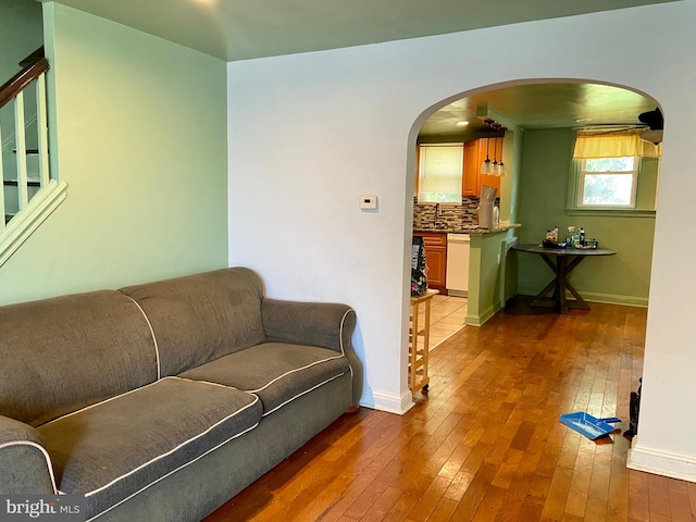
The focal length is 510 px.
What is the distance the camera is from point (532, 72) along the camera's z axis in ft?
8.73

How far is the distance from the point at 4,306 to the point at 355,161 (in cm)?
200

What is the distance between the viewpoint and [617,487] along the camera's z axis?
2.38 metres

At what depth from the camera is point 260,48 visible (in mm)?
3146

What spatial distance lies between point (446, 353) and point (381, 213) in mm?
1803

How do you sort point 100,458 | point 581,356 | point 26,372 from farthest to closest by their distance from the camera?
point 581,356, point 26,372, point 100,458

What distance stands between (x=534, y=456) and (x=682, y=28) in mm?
2202

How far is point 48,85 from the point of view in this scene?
98.0 inches

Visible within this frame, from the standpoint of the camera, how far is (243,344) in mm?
3033

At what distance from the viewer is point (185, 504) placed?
6.34ft

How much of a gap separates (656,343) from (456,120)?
3.94 meters

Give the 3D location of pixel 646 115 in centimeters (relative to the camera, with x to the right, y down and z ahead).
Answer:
(182, -88, 307)

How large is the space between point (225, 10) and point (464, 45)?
130 cm

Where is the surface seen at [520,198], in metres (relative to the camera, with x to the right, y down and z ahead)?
(2.34, -0.85, 6.87)

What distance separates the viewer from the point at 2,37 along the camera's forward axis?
2.89 meters

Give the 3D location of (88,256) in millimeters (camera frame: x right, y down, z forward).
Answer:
(-1391, -26, 2709)

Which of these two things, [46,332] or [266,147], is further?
[266,147]

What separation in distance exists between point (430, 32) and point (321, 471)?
7.89ft

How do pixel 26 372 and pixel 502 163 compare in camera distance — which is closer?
pixel 26 372

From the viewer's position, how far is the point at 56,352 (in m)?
2.13

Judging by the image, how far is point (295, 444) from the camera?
255 centimetres

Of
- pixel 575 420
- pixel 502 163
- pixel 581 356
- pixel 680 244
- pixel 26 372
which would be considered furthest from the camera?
pixel 502 163

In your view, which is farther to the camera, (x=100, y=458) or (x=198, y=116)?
(x=198, y=116)
